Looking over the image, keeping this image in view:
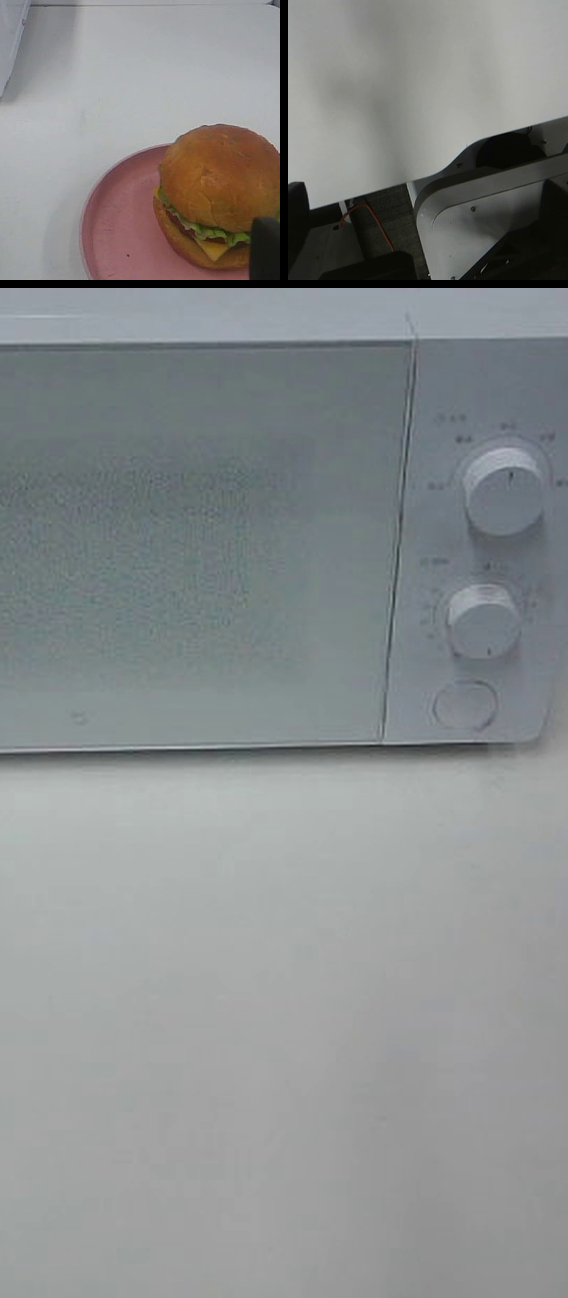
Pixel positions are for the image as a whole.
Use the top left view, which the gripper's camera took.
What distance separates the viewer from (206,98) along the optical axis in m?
0.550

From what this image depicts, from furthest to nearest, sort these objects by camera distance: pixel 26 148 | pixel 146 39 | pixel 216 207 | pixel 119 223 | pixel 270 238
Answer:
pixel 146 39 → pixel 26 148 → pixel 119 223 → pixel 216 207 → pixel 270 238

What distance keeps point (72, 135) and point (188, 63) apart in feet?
0.651

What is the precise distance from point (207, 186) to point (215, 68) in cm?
28.9

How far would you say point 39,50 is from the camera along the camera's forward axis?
1.976 ft

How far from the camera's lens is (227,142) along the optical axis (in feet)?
1.161

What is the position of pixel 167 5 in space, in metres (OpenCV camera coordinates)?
(0.042, -0.210, 0.698)

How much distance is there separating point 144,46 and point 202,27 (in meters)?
0.099

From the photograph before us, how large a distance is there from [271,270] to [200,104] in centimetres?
44.0

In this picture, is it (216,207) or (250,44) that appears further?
(250,44)

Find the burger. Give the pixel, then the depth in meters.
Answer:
(221,193), 0.337 meters

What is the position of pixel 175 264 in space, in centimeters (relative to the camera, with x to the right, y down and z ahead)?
(3.0, 10.8, 38.9)

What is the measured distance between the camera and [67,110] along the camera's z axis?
1.724 ft

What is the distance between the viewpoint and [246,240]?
354 mm

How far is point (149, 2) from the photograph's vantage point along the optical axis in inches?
27.71

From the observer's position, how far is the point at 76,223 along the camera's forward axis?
42.0 cm

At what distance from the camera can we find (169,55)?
60.9 cm

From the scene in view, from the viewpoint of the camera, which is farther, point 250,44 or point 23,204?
point 250,44
